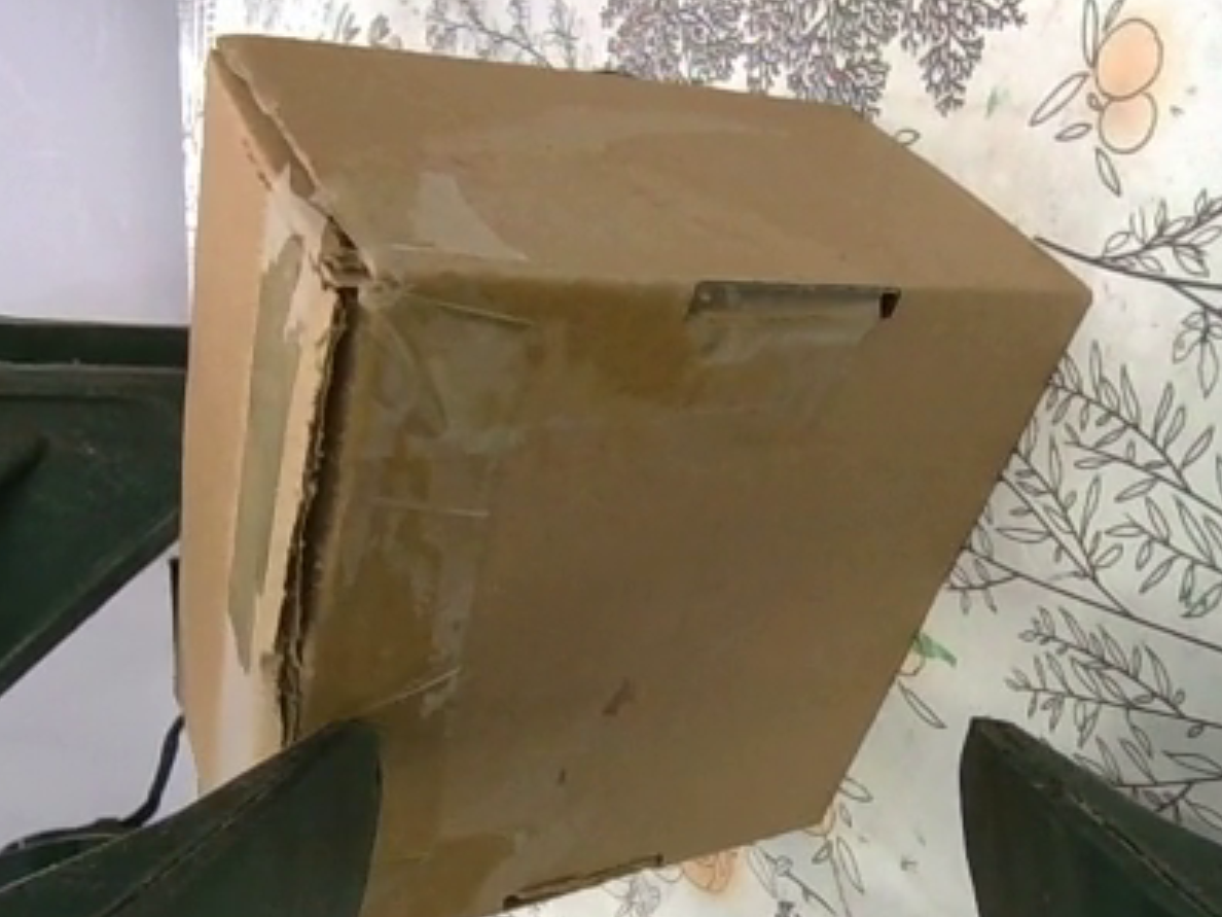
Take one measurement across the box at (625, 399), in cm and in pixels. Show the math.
Physical size ≈ 12.3 cm
Edge pixels: (576, 887), (658, 86)
Size in pixels = √((658 - 576)² + (887 - 86)²) = 805 px
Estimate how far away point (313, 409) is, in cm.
11.6
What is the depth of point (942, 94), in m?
0.18
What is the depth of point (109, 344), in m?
0.23
